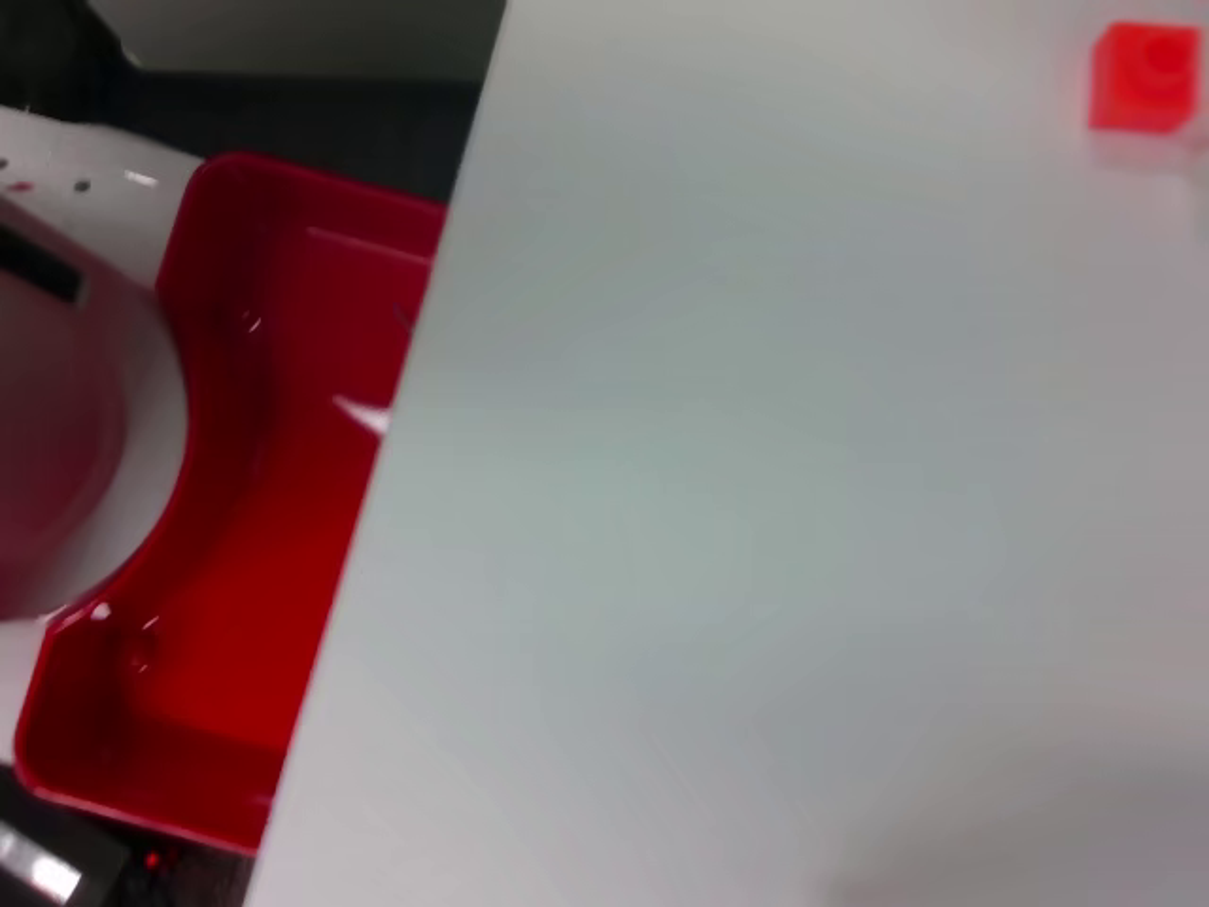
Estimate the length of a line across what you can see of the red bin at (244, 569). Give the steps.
Real span ≈ 36.7 cm
Edges: (126, 823), (322, 175)
Span in pixels = sqrt((322 - 126)^2 + (823 - 175)^2) = 677 px
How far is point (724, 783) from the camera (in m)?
0.196
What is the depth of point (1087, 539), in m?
0.198
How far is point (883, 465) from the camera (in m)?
0.201
